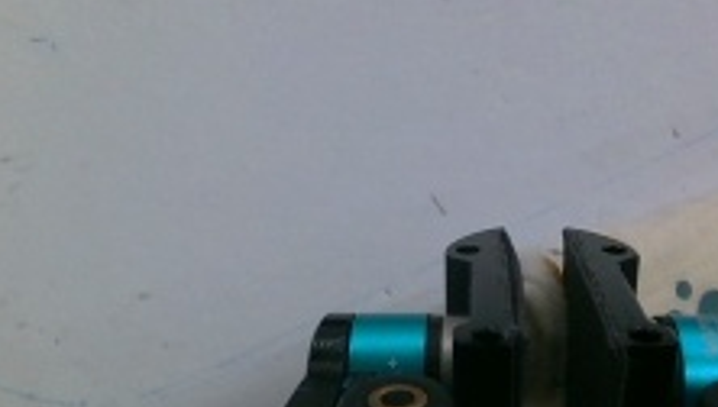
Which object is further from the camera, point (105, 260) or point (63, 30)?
point (63, 30)

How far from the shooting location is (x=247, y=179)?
15.1cm

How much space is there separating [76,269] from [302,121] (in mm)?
56

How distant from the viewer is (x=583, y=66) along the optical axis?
17.9cm

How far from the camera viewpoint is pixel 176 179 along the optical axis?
5.92 inches

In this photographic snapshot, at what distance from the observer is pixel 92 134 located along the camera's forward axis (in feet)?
0.516

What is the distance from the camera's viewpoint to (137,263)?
5.42 inches

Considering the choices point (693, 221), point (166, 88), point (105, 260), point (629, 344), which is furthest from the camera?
point (166, 88)

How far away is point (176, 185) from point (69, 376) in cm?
4.3

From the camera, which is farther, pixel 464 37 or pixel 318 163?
pixel 464 37

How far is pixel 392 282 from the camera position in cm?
13.7

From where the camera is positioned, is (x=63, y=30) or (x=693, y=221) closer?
(x=693, y=221)

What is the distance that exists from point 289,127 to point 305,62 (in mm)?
21

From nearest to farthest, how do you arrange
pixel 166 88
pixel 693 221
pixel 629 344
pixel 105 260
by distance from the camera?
pixel 629 344 → pixel 693 221 → pixel 105 260 → pixel 166 88

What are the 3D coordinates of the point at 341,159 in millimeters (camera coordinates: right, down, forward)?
(-3, -9, 156)

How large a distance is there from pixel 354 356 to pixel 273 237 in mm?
63

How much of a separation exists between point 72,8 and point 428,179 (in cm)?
9.5

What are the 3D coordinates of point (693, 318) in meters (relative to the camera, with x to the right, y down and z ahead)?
(0.040, 0.014, 0.078)

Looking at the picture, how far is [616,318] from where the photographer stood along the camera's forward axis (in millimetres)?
77

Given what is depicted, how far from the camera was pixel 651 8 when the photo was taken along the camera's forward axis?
197 millimetres

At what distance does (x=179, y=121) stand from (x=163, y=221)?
0.027 m

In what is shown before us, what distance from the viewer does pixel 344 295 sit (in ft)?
0.442

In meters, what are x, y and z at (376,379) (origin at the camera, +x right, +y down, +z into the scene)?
(0.002, 0.018, 0.073)
